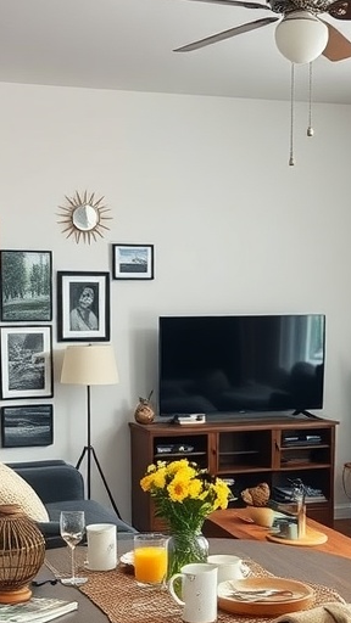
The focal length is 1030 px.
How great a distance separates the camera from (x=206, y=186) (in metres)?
6.48

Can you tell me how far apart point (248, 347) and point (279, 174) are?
1151 mm

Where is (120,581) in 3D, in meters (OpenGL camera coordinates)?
(-0.15, -0.73, -2.75)

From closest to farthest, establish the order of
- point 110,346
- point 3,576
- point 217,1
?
point 3,576 < point 217,1 < point 110,346

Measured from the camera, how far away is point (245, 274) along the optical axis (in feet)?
21.7

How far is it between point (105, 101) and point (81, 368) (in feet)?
5.30

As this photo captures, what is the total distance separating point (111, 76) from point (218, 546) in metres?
3.39

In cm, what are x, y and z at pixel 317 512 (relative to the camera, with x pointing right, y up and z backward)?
(87, -123, -622)

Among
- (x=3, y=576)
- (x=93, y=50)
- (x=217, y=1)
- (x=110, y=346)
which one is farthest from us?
(x=110, y=346)

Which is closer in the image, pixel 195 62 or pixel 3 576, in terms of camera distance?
pixel 3 576

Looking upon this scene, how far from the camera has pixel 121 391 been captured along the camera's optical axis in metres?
6.29

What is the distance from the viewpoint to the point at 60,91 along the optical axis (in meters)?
6.14

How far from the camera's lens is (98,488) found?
247 inches

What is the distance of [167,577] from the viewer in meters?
2.73

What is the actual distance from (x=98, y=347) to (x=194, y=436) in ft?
2.70

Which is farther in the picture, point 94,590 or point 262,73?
point 262,73

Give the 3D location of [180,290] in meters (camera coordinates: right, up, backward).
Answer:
(0.03, 0.13, -6.44)

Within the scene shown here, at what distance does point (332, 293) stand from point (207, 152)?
4.10 ft

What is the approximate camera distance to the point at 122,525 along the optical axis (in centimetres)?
471

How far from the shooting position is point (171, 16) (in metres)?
4.55

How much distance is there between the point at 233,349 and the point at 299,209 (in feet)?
3.48

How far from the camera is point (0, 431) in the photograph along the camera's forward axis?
19.8 ft

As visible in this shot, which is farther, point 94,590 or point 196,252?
point 196,252
